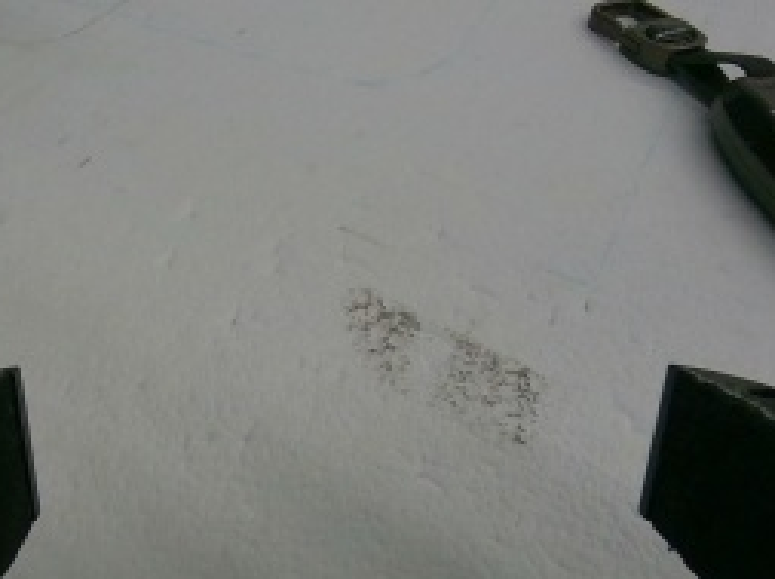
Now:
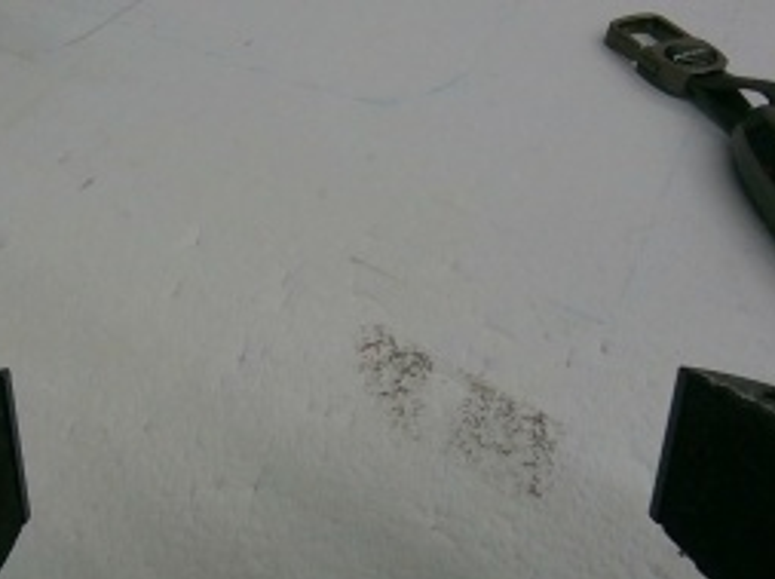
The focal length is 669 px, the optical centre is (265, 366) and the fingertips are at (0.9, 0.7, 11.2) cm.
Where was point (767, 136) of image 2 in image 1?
[745, 108]
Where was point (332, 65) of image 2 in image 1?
[323, 50]
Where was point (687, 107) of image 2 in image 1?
[668, 84]
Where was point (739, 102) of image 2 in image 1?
[718, 76]
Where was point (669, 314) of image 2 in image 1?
[650, 274]
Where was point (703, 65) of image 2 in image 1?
[683, 43]
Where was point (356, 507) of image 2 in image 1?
[345, 455]
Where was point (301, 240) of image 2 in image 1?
[292, 211]
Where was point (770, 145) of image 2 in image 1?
[748, 116]
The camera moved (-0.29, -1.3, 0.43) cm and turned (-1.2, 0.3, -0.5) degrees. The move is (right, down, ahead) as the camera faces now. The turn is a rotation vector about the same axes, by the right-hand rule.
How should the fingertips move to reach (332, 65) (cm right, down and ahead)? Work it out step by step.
Match in image 1: (323, 50)
Lens distortion: small
Without the rotation = (323, 50) rotated by (1.2, -0.3, 0.5) degrees = (323, 33)
Shift in y = 33 - 65 = -32 px
Pixels from centre = 33 - 366 = -333 px
Depth = (focal length * move down - pixels from centre * move ahead) / shift = (669 * (-1.3) - (-333) * 0.43) / (-32) = (-869.7 - (-143.19)) / (-32) = -726.51 / (-32) = 22.7 cm
Right of the camera = (x - centre x) * depth / focal length = (332 - 265) * 22.7 / 669 = 2.3 cm
Down from the camera = (y - centre y) * depth / focal length = (65 - 366) * 22.7 / 669 = -10.2 cm
Offset = (right, down, depth) - fingertips = (2.3, -10.2, 22.7) - (0.9, 0.7, 11.2) = (1.4, -10.9, 11.5) cm
Between the fingers? no
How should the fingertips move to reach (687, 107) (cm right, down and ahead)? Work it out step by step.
Match in image 1: (668, 84)
Lens distortion: small
Without the rotation = (668, 84) rotated by (1.2, -0.3, 0.5) degrees = (669, 72)
Shift in y = 72 - 107 = -35 px
Pixels from centre = 72 - 366 = -294 px
Depth = (focal length * move down - pixels from centre * move ahead) / shift = (669 * (-1.3) - (-294) * 0.43) / (-35) = (-869.7 - (-126.42)) / (-35) = -743.28 / (-35) = 21.2 cm
Right of the camera ≈ 13.5 cm
Down from the camera ≈ -8.4 cm
Offset = (right, down, depth) - fingertips = (13.5, -8.4, 21.2) - (0.9, 0.7, 11.2) = (12.6, -9.1, 10.0) cm
Between the fingers? no
